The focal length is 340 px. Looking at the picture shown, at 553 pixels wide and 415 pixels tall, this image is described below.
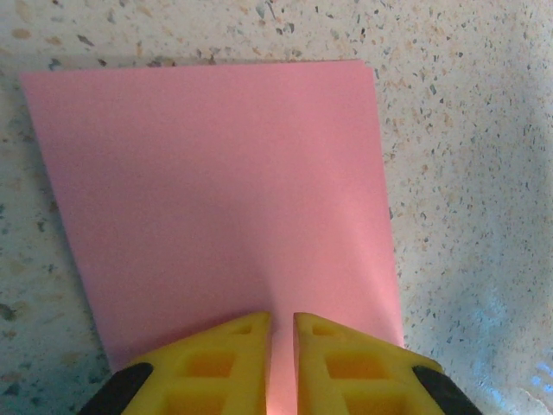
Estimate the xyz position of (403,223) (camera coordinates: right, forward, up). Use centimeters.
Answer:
(5.0, 13.1, -0.6)

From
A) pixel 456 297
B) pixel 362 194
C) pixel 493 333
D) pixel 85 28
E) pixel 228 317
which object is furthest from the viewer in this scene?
pixel 493 333

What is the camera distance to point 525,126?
194 mm

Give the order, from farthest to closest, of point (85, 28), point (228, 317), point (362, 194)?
point (362, 194)
point (228, 317)
point (85, 28)

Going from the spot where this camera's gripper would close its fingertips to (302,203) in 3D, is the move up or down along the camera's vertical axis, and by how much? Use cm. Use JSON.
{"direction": "up", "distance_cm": 3.5}

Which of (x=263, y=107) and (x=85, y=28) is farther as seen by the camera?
(x=263, y=107)

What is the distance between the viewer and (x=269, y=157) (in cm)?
9.2

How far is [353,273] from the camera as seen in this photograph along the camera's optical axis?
114 mm

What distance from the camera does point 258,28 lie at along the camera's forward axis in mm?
89

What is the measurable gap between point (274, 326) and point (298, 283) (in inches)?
0.56

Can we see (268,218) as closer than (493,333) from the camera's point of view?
Yes

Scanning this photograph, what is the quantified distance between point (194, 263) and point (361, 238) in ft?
0.196

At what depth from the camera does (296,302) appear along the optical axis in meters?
0.100

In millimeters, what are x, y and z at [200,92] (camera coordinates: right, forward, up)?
(-18, 80, 27)

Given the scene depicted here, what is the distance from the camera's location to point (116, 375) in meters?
0.061

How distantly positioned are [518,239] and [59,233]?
22.8 centimetres

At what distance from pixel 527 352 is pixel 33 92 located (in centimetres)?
28.5

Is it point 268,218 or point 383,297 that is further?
point 383,297

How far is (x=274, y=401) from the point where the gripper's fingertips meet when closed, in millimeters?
23

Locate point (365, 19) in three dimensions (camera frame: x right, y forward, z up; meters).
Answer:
(0.030, 0.112, 0.063)

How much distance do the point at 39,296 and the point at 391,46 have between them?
128 millimetres

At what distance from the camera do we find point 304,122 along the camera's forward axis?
0.098 m

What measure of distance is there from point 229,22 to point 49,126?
0.159ft

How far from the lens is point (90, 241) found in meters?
0.068

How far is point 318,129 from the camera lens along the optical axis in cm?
10.1

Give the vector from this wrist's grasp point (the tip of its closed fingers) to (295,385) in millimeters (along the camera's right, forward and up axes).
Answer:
(4, 8, -20)

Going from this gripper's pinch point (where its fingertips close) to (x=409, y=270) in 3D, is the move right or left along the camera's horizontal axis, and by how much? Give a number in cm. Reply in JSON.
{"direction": "right", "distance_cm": 5.2}
